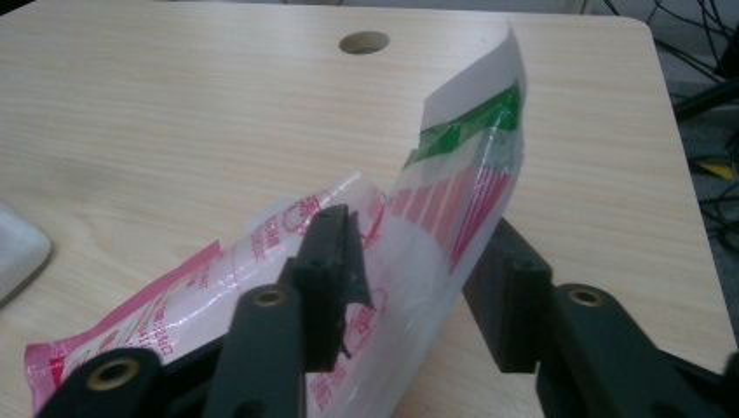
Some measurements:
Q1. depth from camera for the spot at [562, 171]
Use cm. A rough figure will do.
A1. The spot at [562, 171] sits about 24 cm away.

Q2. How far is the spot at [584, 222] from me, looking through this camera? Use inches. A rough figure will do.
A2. It's about 8 in away.

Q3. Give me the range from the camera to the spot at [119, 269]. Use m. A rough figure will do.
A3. Approximately 0.22 m.

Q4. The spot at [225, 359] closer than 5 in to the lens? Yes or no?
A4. yes

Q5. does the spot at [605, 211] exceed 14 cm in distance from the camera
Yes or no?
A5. yes

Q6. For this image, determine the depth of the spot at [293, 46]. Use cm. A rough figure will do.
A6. That's 38 cm.

